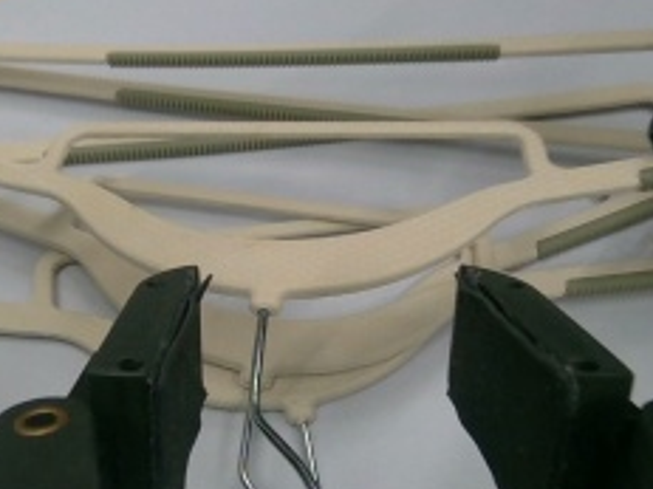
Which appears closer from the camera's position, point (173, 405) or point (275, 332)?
point (173, 405)

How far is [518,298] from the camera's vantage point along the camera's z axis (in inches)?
3.66

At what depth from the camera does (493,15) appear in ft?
1.110

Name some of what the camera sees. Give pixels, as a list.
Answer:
- top hanger (371, 261)

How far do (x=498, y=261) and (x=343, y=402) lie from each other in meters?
0.082

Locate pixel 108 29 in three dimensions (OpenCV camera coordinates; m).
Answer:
(-0.104, -0.102, 0.288)

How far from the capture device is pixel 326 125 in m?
0.257

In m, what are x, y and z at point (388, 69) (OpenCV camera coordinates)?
(0.028, -0.082, 0.298)

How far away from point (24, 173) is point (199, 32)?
0.134 meters

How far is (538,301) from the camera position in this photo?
0.092 metres

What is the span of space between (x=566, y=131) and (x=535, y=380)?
0.751 ft

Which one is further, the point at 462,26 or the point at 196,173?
the point at 462,26

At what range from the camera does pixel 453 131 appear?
254 mm

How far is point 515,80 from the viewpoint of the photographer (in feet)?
0.999

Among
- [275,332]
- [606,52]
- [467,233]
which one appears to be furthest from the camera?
[606,52]

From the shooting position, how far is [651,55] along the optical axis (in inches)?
13.09

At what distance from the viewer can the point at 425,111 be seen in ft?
0.920
